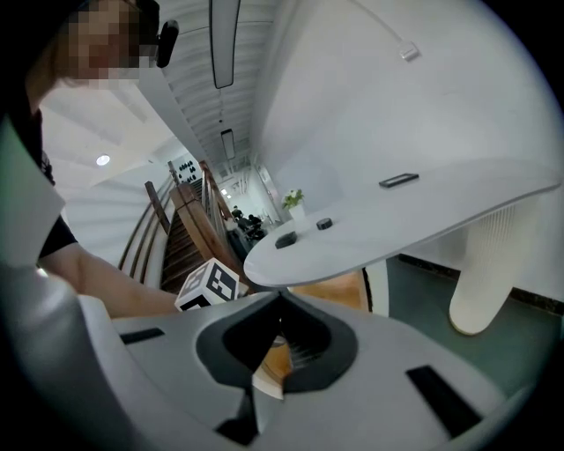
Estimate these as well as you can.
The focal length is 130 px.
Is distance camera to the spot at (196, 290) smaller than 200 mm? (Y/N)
Y.
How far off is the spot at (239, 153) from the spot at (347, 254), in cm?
~398.8 cm
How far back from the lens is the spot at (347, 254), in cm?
Roughly 23.1 cm.
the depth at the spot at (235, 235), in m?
Depth: 2.227 m.
